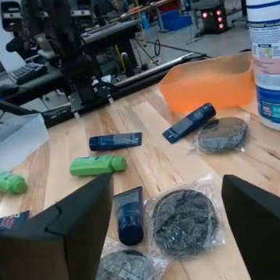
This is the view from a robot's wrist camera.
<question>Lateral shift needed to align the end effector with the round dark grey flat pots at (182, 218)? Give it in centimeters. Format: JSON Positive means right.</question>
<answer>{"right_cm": 3.3}</answer>
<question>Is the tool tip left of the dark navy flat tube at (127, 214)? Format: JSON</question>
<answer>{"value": false}</answer>
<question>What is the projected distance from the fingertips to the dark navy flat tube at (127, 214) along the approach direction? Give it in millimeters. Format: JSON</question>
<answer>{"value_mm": 157}</answer>
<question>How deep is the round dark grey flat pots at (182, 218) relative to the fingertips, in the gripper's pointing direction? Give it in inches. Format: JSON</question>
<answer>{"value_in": 5.8}</answer>
